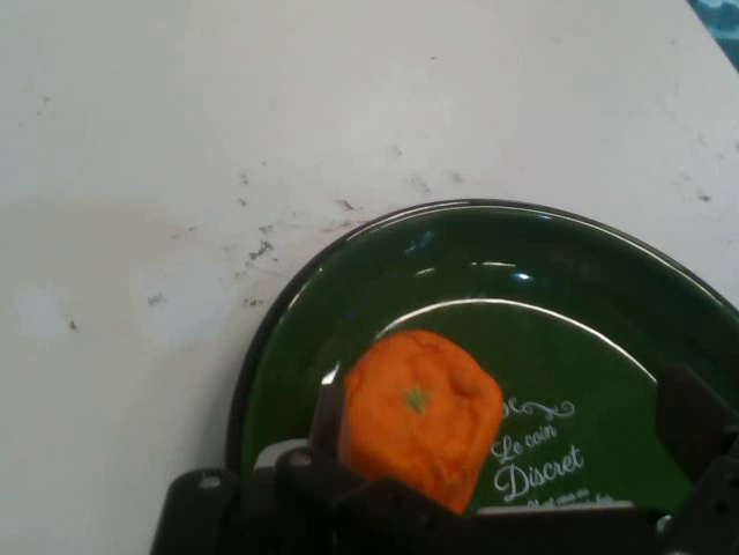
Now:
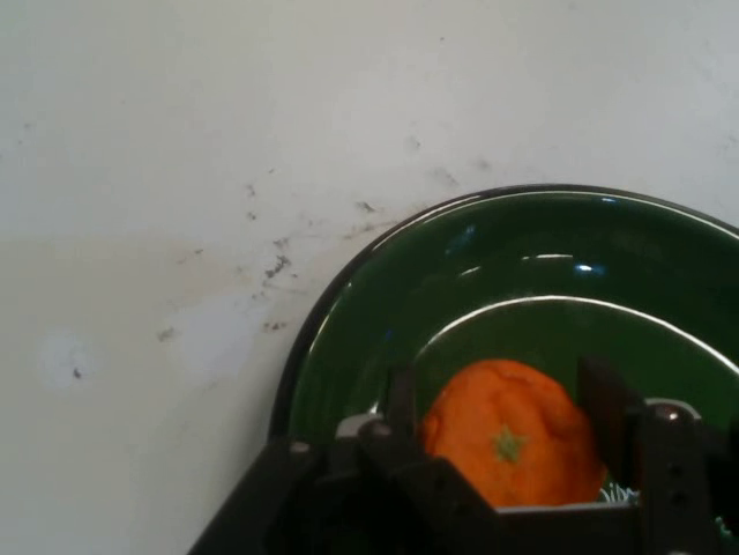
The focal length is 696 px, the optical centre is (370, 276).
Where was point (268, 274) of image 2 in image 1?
[251, 256]
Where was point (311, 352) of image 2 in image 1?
[280, 325]
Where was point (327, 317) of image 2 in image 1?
[297, 295]
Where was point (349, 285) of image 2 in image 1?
[320, 269]
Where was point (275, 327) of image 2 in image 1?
[253, 303]
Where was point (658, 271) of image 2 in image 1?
[590, 286]
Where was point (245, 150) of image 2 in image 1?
[243, 144]
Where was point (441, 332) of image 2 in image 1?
[396, 321]
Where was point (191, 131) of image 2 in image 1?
[196, 122]
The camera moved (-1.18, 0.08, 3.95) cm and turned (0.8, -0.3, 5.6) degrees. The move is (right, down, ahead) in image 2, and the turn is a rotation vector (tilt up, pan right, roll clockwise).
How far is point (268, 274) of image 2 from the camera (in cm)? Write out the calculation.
Same point in image 1: (251, 256)
Lens distortion: small
With the camera's turn undone = (251, 256) rotated by (-0.8, 0.3, -5.6) degrees = (254, 277)
Parallax in x = 254 − 268 = -14 px
Pixels from centre = 254 − 370 = -116 px
Depth = (focal length × move right − pixels from centre × move ahead) / parallax = (696 × (-1.18) − (-116) × 3.95) / (-14) = (-821.28 − (-458.2)) / (-14) = -363.08 / (-14) = 25.9 cm
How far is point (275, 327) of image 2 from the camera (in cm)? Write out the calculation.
Same point in image 1: (253, 303)
Lens distortion: small
With the camera's turn undone = (253, 303) rotated by (-0.8, 0.3, -5.6) degrees = (260, 324)
Parallax in x = 260 − 275 = -15 px
Pixels from centre = 260 − 370 = -110 px
Depth = (focal length × move right − pixels from centre × move ahead) / parallax = (696 × (-1.18) − (-110) × 3.95) / (-15) = (-821.28 − (-434.5)) / (-15) = -386.78 / (-15) = 25.8 cm
